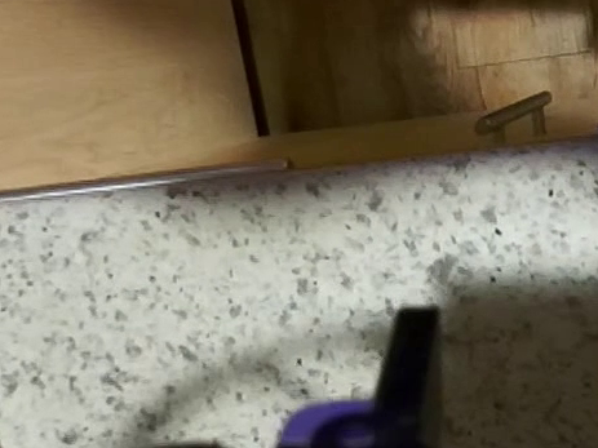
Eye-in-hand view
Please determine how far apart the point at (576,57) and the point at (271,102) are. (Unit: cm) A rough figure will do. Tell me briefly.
The distance of the point at (576,57) from the point at (271,102) is about 44 cm.
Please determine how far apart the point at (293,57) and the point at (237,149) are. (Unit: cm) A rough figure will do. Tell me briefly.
The distance of the point at (293,57) from the point at (237,149) is about 20 cm.
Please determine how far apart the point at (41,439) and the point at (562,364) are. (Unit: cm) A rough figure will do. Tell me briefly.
The distance of the point at (41,439) from the point at (562,364) is about 26 cm.
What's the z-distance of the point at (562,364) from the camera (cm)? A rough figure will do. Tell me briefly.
The point at (562,364) sits 37 cm from the camera.
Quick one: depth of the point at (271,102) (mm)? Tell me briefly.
From the viewpoint of this photo, the point at (271,102) is 1395 mm away.
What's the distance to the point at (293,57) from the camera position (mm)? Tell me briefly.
The point at (293,57) appears at a camera distance of 1373 mm.
